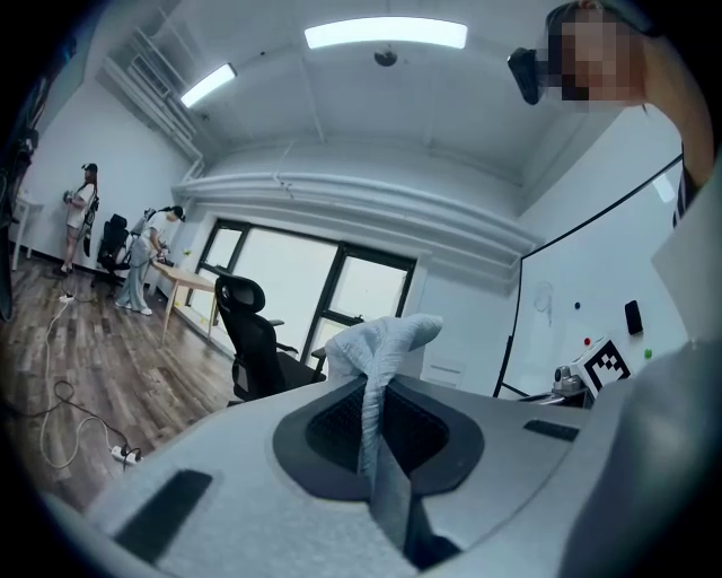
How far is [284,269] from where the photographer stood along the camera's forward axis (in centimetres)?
213.8

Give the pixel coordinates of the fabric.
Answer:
[378,340]

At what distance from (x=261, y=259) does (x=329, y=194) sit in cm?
144.4

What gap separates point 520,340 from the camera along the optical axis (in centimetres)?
83.6

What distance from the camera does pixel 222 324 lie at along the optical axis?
84.30 inches

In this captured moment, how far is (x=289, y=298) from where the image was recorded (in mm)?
2055

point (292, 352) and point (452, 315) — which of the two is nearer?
point (452, 315)

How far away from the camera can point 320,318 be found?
75.76 inches

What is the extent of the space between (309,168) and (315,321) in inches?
75.41

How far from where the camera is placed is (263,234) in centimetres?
229.4

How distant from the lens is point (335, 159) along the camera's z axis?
1.846 meters

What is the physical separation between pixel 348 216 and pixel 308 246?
2.313 ft

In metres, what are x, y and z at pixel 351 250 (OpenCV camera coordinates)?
(-0.186, -0.471, 2.004)

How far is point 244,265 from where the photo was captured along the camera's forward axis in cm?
223.9

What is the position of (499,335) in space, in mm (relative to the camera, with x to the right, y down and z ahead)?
(1315, 463, 1425)

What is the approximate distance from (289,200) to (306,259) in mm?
760

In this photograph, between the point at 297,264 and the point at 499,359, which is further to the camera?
the point at 297,264

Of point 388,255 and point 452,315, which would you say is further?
point 388,255
